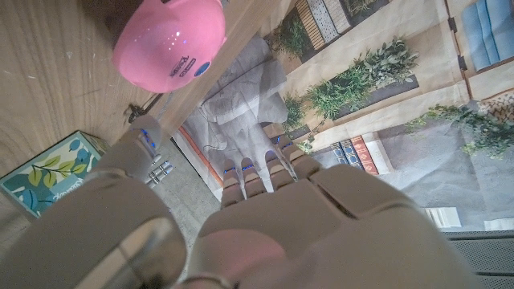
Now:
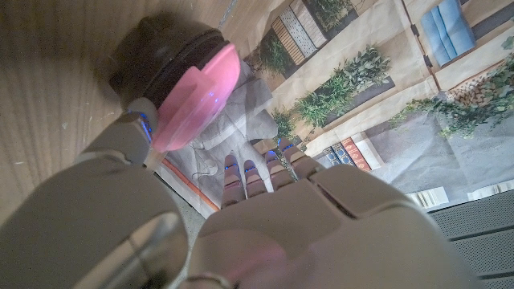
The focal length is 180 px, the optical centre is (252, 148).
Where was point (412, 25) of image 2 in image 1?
[450, 18]
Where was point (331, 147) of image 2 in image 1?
[339, 142]
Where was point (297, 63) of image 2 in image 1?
[316, 48]
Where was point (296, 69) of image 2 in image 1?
[314, 54]
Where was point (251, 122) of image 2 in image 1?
[264, 104]
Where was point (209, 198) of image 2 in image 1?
[216, 172]
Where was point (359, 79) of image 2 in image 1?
[380, 74]
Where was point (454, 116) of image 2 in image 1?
[483, 130]
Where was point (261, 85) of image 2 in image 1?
[277, 66]
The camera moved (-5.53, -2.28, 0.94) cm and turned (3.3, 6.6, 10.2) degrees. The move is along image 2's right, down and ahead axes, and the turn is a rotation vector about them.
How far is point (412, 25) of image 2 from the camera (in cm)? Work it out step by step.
Same point in image 1: (450, 18)
Lens distortion: small, but non-square pixels can throw off triangulation
Estimated depth ≈ 39.7 cm
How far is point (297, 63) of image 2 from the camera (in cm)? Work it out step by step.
Same point in image 1: (316, 48)
Lens distortion: small, but non-square pixels can throw off triangulation
Estimated depth ≈ 50.0 cm
